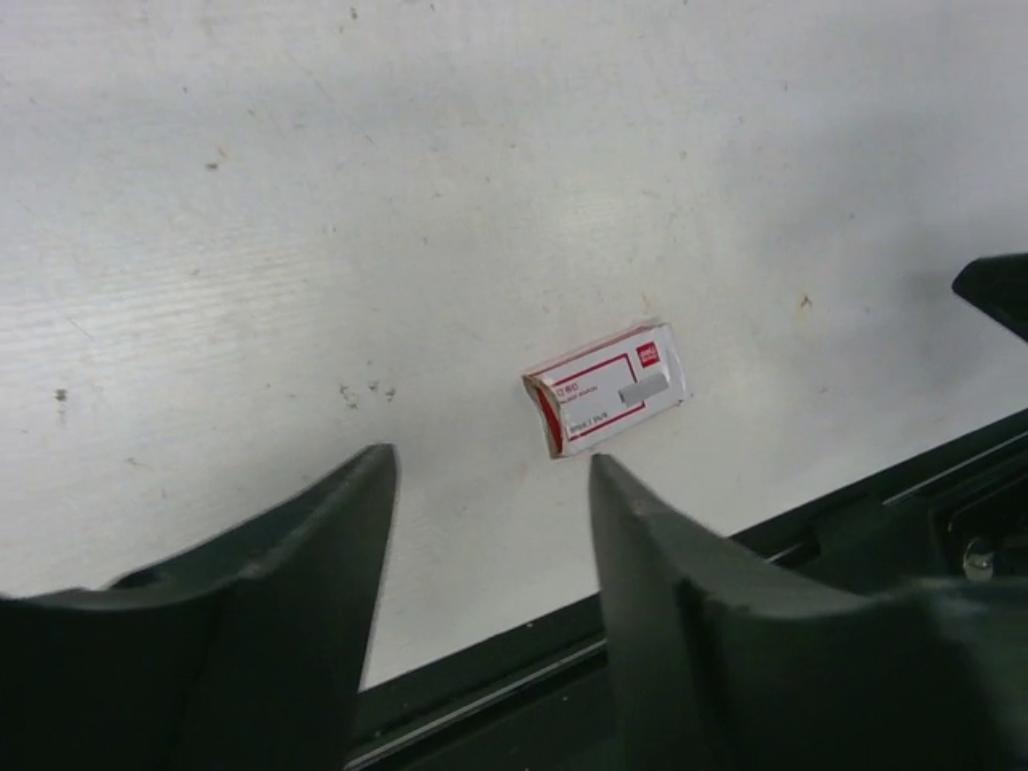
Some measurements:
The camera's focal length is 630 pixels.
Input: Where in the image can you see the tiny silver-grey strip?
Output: column 643, row 391
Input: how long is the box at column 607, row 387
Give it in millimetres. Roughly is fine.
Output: It's 70 mm long.
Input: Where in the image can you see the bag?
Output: I'd need a view that shows the bag, and this one doesn't.
